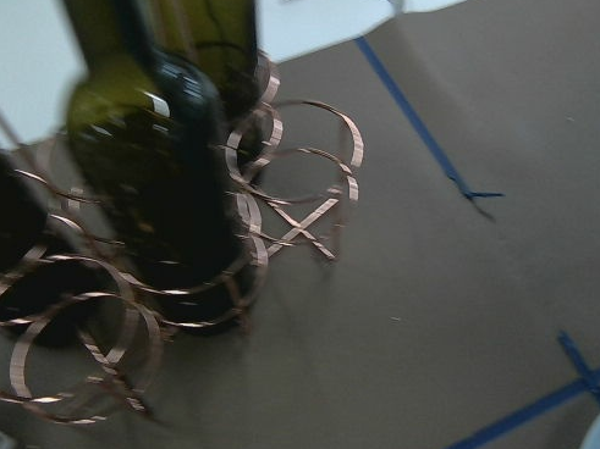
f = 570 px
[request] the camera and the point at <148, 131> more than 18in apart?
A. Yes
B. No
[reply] B.
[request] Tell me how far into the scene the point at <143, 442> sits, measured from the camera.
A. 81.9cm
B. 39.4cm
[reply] B.
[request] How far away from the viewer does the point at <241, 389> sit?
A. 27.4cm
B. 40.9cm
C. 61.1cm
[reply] B.
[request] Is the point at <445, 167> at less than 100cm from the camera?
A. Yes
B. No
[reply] A.
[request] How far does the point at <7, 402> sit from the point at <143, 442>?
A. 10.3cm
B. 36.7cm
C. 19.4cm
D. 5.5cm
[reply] A.
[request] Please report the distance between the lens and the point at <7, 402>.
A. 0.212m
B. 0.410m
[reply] B.
